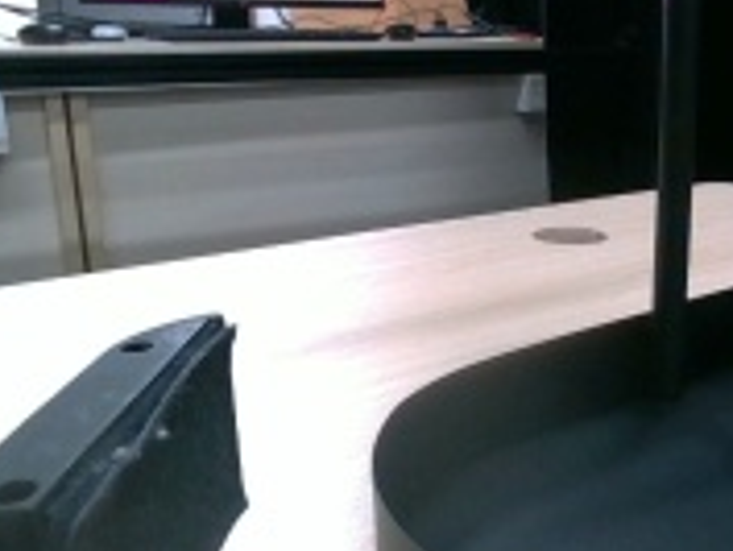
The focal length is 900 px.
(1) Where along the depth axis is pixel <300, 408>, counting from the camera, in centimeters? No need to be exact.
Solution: 34 centimeters
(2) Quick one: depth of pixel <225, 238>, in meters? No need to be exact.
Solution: 1.54 meters
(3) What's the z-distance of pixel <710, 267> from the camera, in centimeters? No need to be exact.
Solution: 50 centimeters
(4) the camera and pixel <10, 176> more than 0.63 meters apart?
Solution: yes
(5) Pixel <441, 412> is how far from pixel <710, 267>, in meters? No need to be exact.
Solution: 0.30 meters
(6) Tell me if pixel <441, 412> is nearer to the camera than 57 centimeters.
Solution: yes
